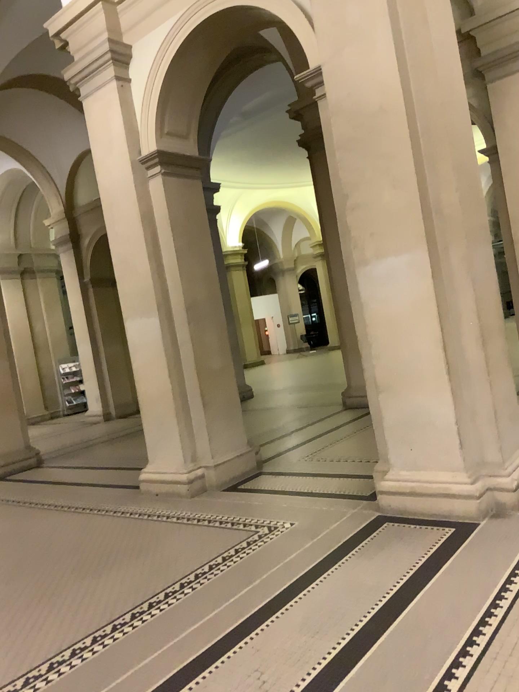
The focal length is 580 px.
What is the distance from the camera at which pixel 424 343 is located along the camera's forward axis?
3.79m

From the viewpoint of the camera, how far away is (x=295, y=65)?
14.2ft

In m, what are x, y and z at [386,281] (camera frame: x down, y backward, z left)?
(-0.39, -3.91, -0.87)

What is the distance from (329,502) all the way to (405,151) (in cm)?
260

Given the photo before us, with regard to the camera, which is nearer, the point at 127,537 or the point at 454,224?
the point at 454,224

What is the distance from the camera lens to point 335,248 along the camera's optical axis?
4312mm

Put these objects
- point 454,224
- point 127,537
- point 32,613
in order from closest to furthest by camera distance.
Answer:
point 32,613, point 454,224, point 127,537

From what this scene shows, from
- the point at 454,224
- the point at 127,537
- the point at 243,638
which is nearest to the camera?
the point at 243,638

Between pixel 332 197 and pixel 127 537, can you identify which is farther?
pixel 127 537

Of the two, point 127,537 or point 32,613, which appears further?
point 127,537

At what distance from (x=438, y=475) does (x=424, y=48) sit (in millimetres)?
2837

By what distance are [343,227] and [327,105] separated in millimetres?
845

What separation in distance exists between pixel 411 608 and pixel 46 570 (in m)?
2.60

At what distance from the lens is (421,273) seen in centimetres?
374

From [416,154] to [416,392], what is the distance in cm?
156

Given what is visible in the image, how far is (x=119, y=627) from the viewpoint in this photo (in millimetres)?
3021

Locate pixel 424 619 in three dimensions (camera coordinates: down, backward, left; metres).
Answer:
(1.25, -2.58, -0.74)

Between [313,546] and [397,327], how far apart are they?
1531 mm

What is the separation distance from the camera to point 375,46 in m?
3.76

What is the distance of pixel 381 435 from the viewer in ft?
13.5

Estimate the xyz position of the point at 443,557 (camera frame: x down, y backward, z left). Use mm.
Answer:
(1201, -3170, -1018)

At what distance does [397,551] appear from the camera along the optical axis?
335 centimetres

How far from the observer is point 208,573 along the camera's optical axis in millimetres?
3518
